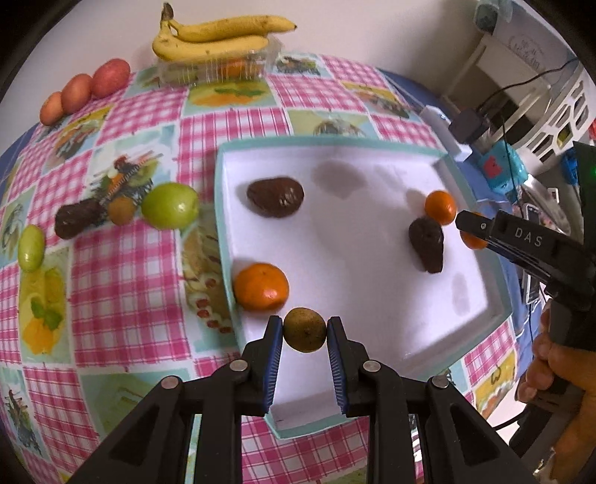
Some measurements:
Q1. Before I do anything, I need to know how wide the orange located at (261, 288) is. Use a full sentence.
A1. A gripper closing on the orange located at (261, 288) needs an opening of about 3.6 cm.

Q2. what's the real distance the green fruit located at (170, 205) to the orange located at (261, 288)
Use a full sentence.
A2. The segment joining the green fruit located at (170, 205) and the orange located at (261, 288) has a length of 9.2 cm.

